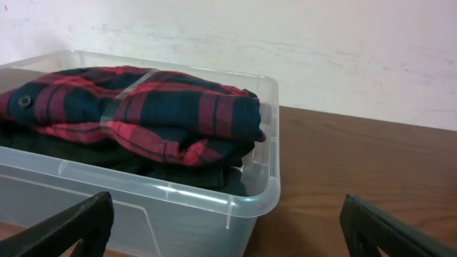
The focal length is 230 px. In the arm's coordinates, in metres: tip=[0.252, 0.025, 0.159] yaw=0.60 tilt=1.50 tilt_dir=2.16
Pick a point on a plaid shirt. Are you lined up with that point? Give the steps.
Plaid shirt: pixel (142, 108)
Where the gripper would land, going straight down: below the picture
Offset right in the picture: about -0.077 m
Offset up in the picture: about 0.125 m
Picture right, in the arm's axes = (cos(yaw), sin(yaw)) = (cos(0.60), sin(0.60)) = (0.825, 0.565)
Picture up, in the arm's axes = (-sin(yaw), cos(yaw)) = (-0.565, 0.825)
Move = offset right * picture right + offset up * picture up = -0.077 * (0.825, 0.565) + 0.125 * (-0.565, 0.825) = (-0.134, 0.060) m
Goal = tip + move = (0.252, 0.025) + (-0.134, 0.060) = (0.118, 0.085) m
Distance to move = sqrt((-0.134)^2 + 0.060^2) = 0.147 m
Lined up (within 0.02 m)? 0.147 >= 0.02, so no
